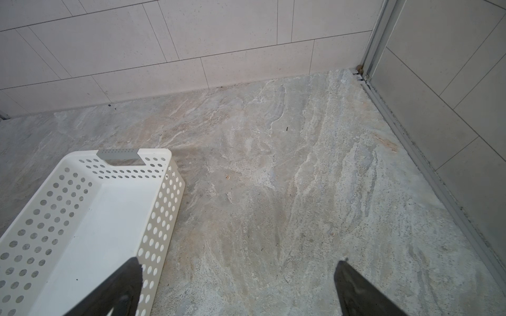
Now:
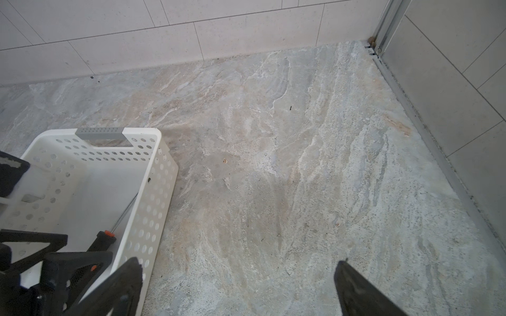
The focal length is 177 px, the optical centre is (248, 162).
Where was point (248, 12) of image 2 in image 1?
[248, 48]
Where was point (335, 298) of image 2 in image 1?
[331, 304]
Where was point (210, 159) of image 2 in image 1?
[214, 175]
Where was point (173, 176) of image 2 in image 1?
[180, 191]
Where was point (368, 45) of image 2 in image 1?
[356, 72]
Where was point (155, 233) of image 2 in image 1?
[163, 243]
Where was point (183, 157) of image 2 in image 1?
[189, 174]
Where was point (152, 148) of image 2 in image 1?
[162, 166]
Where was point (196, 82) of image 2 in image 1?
[202, 107]
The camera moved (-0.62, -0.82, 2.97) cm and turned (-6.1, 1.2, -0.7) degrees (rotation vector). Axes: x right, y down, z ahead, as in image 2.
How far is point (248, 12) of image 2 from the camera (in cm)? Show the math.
In image 1: (248, 48)
Lens distortion: small, but non-square pixels can throw off triangulation
Estimated depth ≈ 41.6 cm
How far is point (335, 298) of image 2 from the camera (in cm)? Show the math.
In image 1: (331, 304)
Lens distortion: small, but non-square pixels can throw off triangulation
Estimated depth ≈ 21.3 cm
